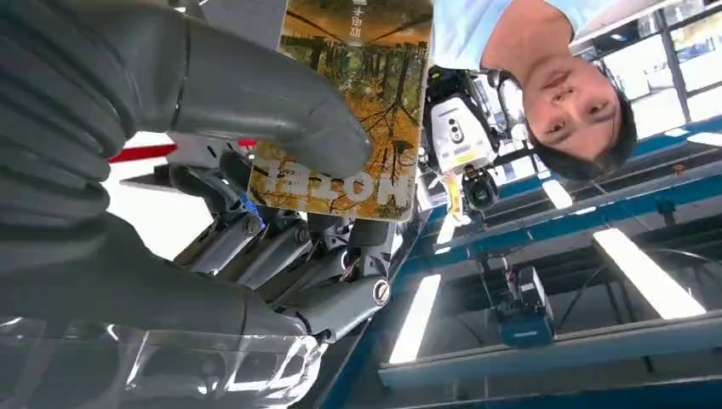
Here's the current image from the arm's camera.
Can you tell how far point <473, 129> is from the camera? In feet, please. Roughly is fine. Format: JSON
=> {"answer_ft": 6}
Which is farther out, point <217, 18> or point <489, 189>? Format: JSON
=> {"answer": "point <217, 18>"}
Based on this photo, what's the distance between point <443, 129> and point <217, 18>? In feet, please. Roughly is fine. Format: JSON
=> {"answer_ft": 5}
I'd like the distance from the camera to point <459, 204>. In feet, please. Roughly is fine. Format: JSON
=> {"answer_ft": 6}
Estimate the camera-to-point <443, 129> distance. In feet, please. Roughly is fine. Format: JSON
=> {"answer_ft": 6}
